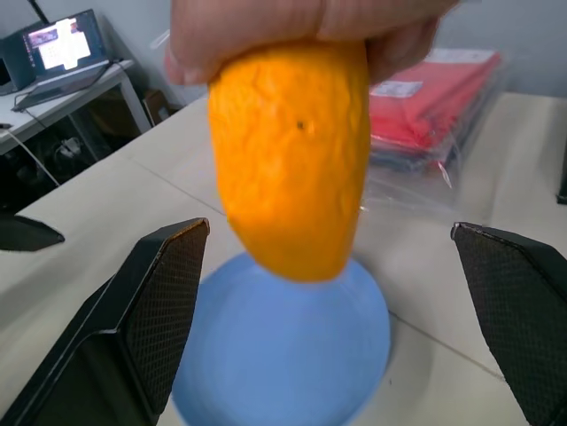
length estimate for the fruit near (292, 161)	6.9 cm
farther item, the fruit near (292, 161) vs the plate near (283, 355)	the plate
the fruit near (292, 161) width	4.6 cm
